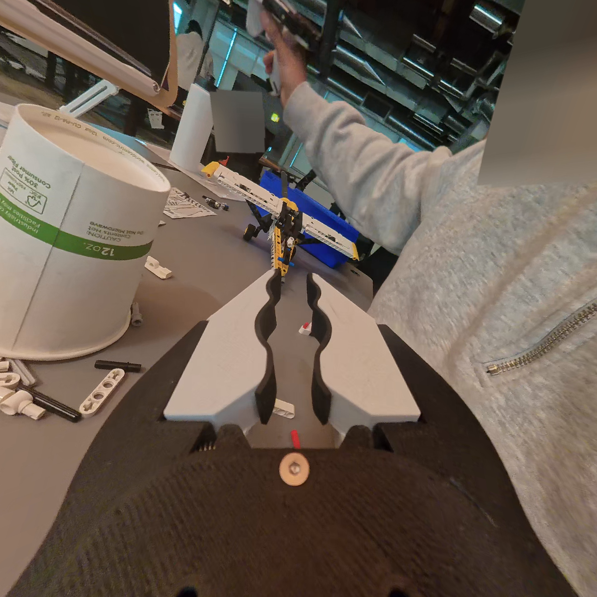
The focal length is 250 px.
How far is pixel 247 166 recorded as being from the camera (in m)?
2.527

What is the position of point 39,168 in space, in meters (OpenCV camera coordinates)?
(-0.105, -0.052, 0.101)

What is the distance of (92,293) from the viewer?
0.137m

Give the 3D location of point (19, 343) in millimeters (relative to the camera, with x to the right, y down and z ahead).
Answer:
(-147, 24, 132)

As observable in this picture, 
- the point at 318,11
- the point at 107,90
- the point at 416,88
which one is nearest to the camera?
the point at 107,90

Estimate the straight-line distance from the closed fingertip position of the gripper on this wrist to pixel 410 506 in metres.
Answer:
0.121

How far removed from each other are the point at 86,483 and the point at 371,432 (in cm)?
6.3

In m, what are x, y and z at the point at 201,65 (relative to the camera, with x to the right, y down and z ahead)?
(-1.141, -2.728, 2.932)

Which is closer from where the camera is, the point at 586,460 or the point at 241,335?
the point at 241,335

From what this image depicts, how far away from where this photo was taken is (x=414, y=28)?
11.291 ft

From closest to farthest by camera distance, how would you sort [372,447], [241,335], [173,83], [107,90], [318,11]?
1. [372,447]
2. [241,335]
3. [107,90]
4. [173,83]
5. [318,11]

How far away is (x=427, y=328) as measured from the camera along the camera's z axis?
0.264 metres

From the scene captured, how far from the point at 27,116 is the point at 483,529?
0.663 ft

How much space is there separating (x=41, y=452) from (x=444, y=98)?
5.881 metres

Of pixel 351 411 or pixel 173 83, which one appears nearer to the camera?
pixel 351 411

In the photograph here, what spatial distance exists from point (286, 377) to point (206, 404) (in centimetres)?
17.5

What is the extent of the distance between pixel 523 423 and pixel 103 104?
5.997 meters

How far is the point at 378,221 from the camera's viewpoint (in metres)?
0.448

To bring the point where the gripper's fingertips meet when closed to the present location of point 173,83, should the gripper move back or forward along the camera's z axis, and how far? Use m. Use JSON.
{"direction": "forward", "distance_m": 0.273}

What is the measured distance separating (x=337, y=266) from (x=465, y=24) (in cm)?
423.4

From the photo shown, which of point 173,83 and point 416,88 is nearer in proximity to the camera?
point 173,83

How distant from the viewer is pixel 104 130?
568 millimetres

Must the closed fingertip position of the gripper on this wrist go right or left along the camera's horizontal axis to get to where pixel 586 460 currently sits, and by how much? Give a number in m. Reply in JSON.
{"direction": "right", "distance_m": 0.154}

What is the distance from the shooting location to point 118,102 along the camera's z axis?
410.4cm

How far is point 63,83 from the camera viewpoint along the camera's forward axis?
353.2 cm

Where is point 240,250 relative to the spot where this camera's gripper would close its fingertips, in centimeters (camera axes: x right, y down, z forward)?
(-9.9, -6.7, 27.3)

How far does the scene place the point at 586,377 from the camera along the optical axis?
0.148 m
